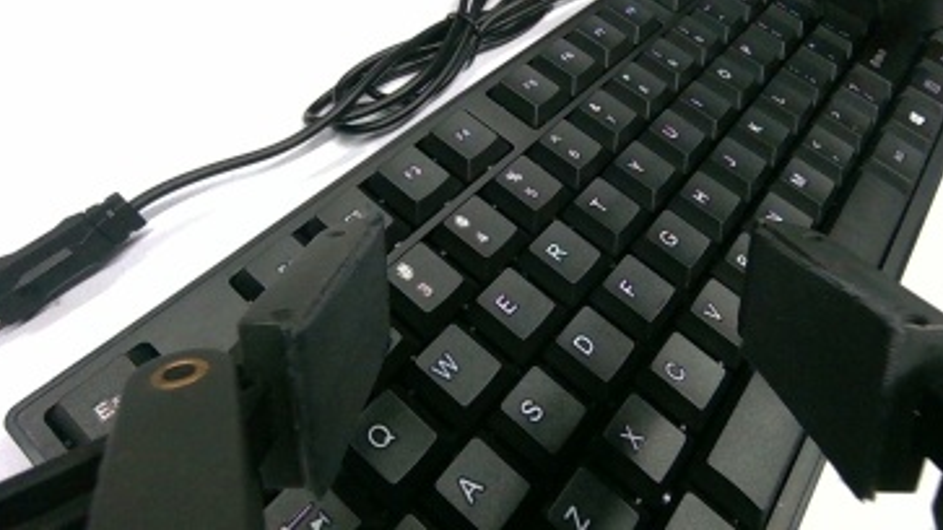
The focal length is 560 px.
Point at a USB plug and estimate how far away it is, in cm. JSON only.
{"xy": [16, 284], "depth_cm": 12.1}
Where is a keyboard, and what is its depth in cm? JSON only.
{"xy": [718, 107], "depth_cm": 17.3}
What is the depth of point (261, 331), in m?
0.064
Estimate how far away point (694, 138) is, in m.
0.163
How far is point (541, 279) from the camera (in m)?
0.132
